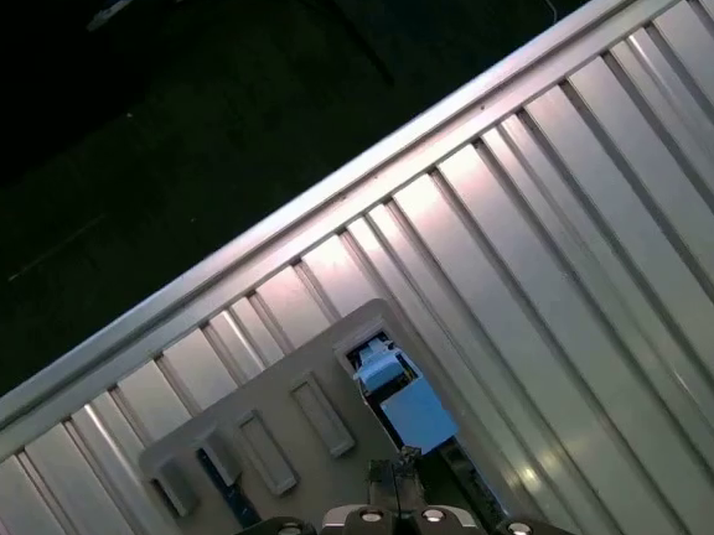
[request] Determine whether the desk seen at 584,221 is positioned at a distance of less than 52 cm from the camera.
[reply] yes
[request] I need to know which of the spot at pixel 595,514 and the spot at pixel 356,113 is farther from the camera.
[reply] spot at pixel 356,113
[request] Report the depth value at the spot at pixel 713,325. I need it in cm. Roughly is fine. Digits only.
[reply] 35
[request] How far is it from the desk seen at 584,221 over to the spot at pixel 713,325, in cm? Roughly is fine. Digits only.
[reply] 12
